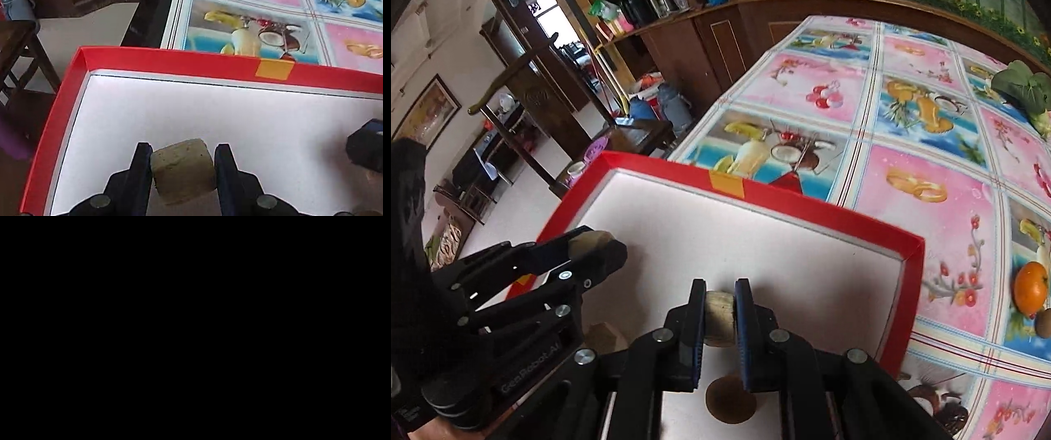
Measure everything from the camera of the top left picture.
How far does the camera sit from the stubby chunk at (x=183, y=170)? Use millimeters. 103
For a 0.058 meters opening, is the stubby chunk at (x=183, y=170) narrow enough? yes
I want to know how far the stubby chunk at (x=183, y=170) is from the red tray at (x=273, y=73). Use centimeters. 10.4
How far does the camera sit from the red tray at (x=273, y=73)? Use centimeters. 17.6
